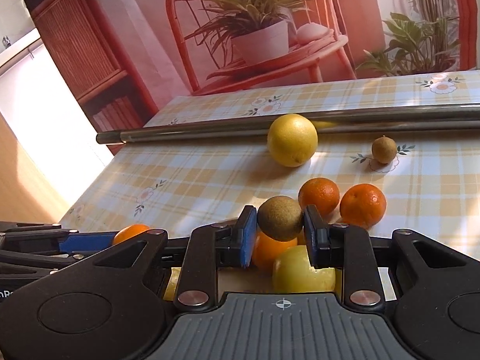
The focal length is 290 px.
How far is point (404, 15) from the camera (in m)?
0.717
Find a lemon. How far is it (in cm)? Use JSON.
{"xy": [292, 136], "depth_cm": 30.2}
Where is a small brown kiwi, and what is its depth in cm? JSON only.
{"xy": [383, 148], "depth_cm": 27.5}
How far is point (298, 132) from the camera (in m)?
0.303
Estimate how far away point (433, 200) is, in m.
0.230
